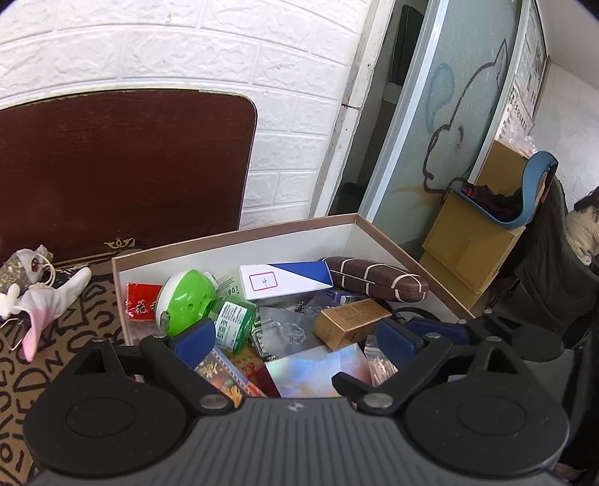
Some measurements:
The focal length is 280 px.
the spot at (156, 74) distance from lens: 0.273 m
front-most of the spot at (280, 359), the spot at (414, 289): the spot at (280, 359)
less depth (the spot at (259, 86) vs the spot at (63, 218)): the spot at (63, 218)
the spot at (441, 351) vs the spot at (496, 81) farther: the spot at (496, 81)
direct distance the spot at (63, 218)–the spot at (280, 359): 0.325 m
the spot at (414, 289) → the spot at (496, 81) length: 1.169 m
